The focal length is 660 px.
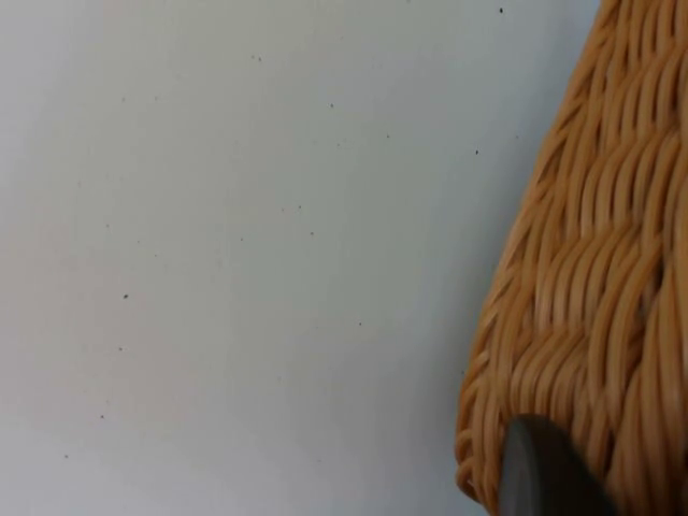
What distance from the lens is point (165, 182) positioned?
19.6 cm

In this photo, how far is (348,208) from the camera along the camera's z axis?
24.1 cm

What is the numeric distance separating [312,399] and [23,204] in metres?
0.108

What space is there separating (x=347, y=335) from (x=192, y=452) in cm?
6.8

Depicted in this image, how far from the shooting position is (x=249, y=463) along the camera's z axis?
0.209m

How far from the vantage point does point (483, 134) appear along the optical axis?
293mm

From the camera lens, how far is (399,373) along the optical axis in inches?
9.92

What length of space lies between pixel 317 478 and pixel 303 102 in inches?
5.11

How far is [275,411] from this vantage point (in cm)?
21.6

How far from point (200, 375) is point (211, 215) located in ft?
0.162

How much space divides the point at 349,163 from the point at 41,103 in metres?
0.105

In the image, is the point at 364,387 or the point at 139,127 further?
the point at 364,387

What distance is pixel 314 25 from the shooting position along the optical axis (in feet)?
0.780

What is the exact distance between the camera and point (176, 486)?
0.635 feet

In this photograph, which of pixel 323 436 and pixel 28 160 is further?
pixel 323 436

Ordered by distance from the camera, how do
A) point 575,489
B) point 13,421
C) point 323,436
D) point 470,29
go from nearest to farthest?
point 575,489
point 13,421
point 323,436
point 470,29

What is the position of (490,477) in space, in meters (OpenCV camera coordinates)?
(0.030, 0.044, 0.139)

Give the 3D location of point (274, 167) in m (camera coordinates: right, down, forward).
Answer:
(-0.025, -0.034, 0.221)

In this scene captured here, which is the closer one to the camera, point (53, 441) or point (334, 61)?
point (53, 441)

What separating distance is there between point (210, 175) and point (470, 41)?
0.147 meters

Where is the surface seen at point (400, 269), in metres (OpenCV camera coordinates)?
(0.020, 0.000, 0.255)

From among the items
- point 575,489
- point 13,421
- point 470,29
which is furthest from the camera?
point 470,29

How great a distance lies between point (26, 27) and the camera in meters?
0.177
